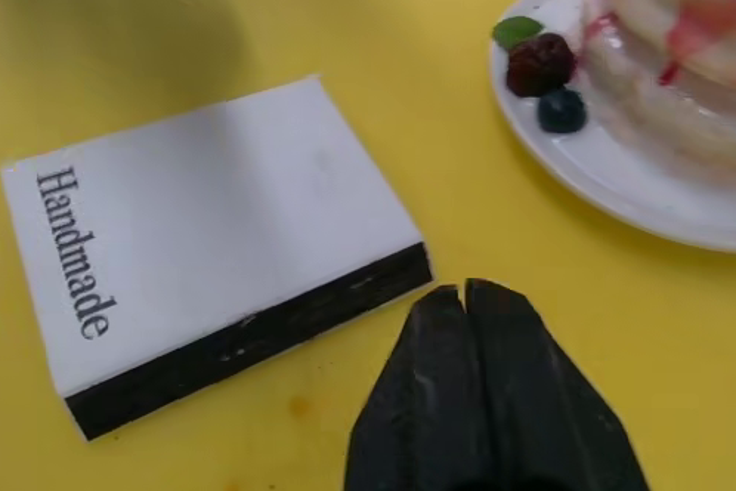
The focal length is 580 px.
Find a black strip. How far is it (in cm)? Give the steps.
Pixel: (275, 330)
Endpoints: (76, 420), (428, 262)
Apparent span = √((428 − 76)² + (420 − 262)²) = 386 px
Real span ≈ 8.4 cm
Distance = focal length × real span ÷ apparent span = 580 × 8.4 ÷ 386 = 12.6 cm
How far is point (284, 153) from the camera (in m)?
0.15
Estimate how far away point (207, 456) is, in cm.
11.8
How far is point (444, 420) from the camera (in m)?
0.06
